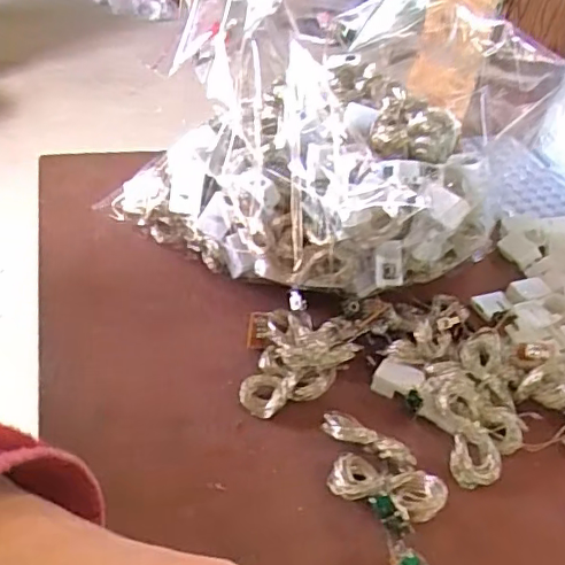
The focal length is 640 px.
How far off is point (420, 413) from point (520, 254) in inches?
6.85

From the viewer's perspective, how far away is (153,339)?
37.1cm

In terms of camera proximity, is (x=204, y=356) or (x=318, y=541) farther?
(x=204, y=356)

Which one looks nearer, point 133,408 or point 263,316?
point 133,408

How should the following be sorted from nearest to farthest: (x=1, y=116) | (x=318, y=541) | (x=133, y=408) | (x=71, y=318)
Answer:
(x=318, y=541) < (x=133, y=408) < (x=71, y=318) < (x=1, y=116)

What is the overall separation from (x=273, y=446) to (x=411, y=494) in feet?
0.23

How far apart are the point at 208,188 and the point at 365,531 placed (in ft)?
0.72

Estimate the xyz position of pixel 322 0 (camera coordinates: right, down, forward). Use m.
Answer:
(0.028, -0.197, 0.446)

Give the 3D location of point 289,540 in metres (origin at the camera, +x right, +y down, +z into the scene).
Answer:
(0.003, 0.116, 0.295)

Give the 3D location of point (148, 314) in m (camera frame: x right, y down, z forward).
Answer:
(-0.080, 0.019, 0.383)

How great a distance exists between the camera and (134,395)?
0.34 metres

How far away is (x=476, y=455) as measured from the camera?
33.1 cm

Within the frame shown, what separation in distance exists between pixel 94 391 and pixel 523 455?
22.7cm

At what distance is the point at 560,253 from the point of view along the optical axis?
18.03 inches

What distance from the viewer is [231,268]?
0.40 m

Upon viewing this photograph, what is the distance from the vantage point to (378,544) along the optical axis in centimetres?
29.6

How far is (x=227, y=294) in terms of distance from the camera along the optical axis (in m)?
0.40

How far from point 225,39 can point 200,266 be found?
0.14 m

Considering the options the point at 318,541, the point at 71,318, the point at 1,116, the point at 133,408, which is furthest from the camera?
the point at 1,116

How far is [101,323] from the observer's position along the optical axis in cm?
37.4

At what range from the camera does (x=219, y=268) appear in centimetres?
40.6

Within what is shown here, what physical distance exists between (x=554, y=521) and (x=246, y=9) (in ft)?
0.99

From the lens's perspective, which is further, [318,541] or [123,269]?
[123,269]
